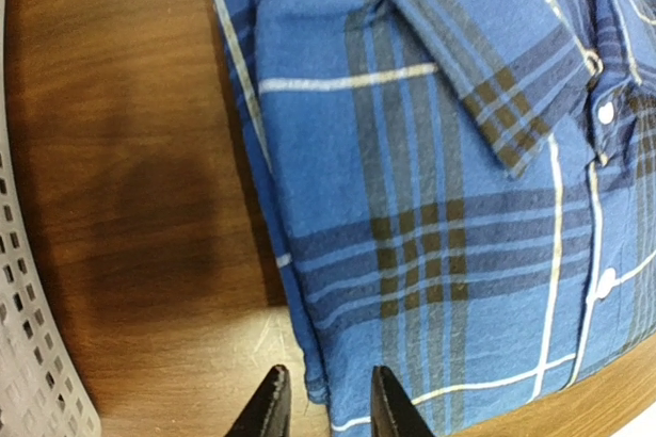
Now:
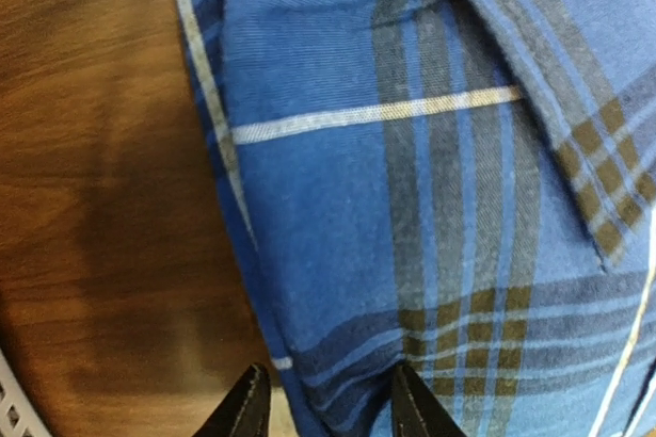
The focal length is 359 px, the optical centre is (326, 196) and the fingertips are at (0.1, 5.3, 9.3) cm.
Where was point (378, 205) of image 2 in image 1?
[350, 140]
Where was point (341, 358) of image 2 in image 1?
[327, 253]
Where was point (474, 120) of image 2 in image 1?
[410, 84]
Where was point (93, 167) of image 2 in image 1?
[143, 129]
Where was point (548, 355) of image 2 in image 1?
[487, 259]
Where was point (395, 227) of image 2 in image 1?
[362, 154]
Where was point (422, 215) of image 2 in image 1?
[381, 144]
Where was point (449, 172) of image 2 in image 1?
[396, 115]
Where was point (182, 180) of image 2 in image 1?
[213, 138]
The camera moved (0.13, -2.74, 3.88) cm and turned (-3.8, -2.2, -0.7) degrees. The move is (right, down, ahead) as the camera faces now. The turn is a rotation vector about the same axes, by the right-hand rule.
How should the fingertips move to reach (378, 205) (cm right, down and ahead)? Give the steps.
Match in image 1: (350, 140)
Lens distortion: small
Corrected for the turn = (350, 140) rotated by (3.8, 2.2, 0.7) degrees = (365, 115)
Parallax in y = 115 − 205 = -90 px
Pixels from centre = 115 − 196 = -81 px
Depth = (focal length × move down − pixels from centre × move ahead) ÷ parallax = (359 × (-2.74) − (-81) × 3.88) ÷ (-90) = (-983.66 − (-314.28)) ÷ (-90) = -669.38 ÷ (-90) = 7.4 cm
Right of the camera = (x − centre x) × depth ÷ focal length = (378 − 326) × 7.4 ÷ 359 = 1.1 cm
Down from the camera = (y − centre y) × depth ÷ focal length = (205 − 196) × 7.4 ÷ 359 = 0.2 cm
From the fingertips = (right, down, depth) − fingertips = (1.1, 0.2, 7.4) − (0.1, 5.3, 9.3) = (1.0, -5.1, -1.9) cm
Between the fingers? no
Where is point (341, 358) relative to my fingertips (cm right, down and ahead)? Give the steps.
Match in image 1: (327, 253)
Lens distortion: too large to triangulate
Depth by eye ≈ 8.4 cm
Right of the camera ≈ 0.4 cm
Down from the camera ≈ 4.1 cm
From the fingertips = (right, down, depth) − fingertips = (0.4, 4.1, 8.4) − (0.1, 5.3, 9.3) = (0.3, -1.2, -0.9) cm
Between the fingers? maybe
